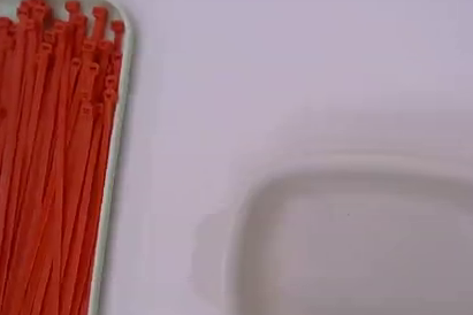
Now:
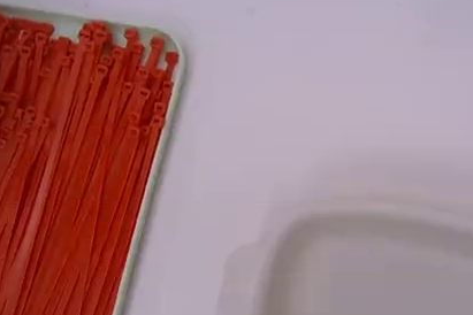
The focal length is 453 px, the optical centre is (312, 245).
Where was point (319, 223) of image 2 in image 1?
[286, 182]
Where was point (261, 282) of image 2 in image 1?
[231, 248]
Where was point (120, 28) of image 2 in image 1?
[60, 1]
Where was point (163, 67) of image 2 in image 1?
[111, 38]
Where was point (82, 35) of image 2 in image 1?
[20, 12]
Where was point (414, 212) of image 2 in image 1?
[382, 158]
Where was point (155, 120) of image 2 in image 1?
[108, 94]
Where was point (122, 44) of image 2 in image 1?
[64, 17]
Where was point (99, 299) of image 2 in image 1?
[76, 285]
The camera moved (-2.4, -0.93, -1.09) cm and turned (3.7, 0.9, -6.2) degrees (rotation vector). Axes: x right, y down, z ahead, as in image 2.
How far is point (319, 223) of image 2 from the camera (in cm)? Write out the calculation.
In image 1: (286, 182)
Lens distortion: small
Corrected for the turn = (286, 182) rotated by (-3.7, -0.9, 6.2) degrees = (284, 209)
Shift in x = 284 - 319 = -35 px
Pixels from centre = 284 - 312 = -28 px
Depth = (focal length * move right - pixels from centre * move ahead) / shift = (453 * (-2.4) - (-28) * (-1.09)) / (-35) = (-1087.2 - 30.52) / (-35) = -1117.72 / (-35) = 31.9 cm
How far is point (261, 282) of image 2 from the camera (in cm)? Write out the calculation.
In image 1: (231, 248)
Lens distortion: small
Corrected for the turn = (231, 248) rotated by (-3.7, -0.9, 6.2) degrees = (222, 268)
Shift in x = 222 - 261 = -39 px
Pixels from centre = 222 - 312 = -90 px
Depth = (focal length * move right - pixels from centre * move ahead) / shift = (453 * (-2.4) - (-90) * (-1.09)) / (-39) = (-1087.2 - 98.1) / (-39) = -1185.3 / (-39) = 30.4 cm
